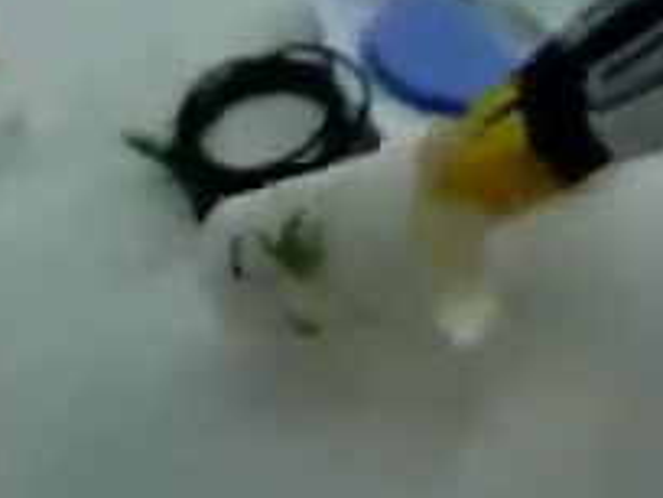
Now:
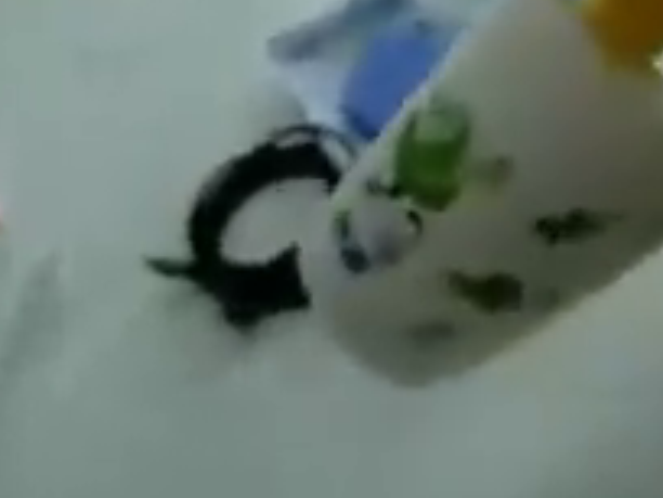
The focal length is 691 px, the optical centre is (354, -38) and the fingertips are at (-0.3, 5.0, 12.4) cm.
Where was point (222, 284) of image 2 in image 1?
[196, 181]
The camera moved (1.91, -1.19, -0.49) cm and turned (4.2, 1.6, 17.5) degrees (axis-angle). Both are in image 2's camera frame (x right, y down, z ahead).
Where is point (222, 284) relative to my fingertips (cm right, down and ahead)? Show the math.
In image 1: (196, 181)
Lens distortion: too large to triangulate
Estimated depth ≈ 28.7 cm
Right of the camera ≈ -6.0 cm
Down from the camera ≈ 14.7 cm
From the fingertips = (right, down, depth) − fingertips = (-6.0, 14.7, 28.7) − (-0.3, 5.0, 12.4) = (-5.7, 9.7, 16.3) cm
If I closed now, would that point be between the fingertips? no
